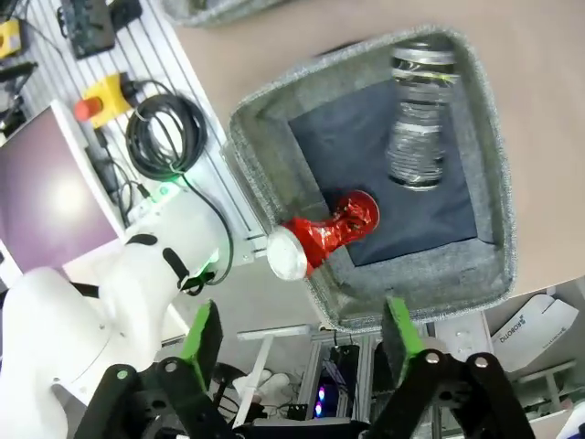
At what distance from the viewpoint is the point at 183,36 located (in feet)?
1.008

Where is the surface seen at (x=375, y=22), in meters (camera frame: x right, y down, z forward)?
(0.078, -0.196, 0.268)

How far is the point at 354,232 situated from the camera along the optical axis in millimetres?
349

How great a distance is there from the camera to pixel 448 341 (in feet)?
4.710

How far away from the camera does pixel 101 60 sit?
488mm

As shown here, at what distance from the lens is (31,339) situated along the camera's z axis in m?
0.264

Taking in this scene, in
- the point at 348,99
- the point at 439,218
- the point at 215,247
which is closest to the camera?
the point at 348,99

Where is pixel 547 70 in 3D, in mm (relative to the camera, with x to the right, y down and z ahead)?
(260, -161, 241)

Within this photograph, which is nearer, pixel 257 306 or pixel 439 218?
pixel 439 218

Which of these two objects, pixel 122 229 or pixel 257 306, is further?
pixel 257 306

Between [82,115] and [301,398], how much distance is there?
1.407 meters

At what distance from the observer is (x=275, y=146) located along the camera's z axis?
0.347 m

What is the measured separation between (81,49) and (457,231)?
0.577 m

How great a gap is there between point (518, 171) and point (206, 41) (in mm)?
371

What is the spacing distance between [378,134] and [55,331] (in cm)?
41.1

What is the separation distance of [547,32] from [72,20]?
60.8 centimetres

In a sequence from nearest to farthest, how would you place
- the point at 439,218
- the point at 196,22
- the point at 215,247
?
the point at 196,22 → the point at 439,218 → the point at 215,247

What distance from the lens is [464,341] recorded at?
1.373 metres

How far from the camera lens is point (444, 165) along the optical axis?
0.325 metres

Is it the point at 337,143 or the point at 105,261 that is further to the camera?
the point at 105,261

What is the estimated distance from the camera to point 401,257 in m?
0.395

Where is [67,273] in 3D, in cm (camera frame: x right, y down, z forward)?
(-56.2, 11.5, 68.4)

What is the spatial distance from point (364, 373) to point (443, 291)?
1.186 meters
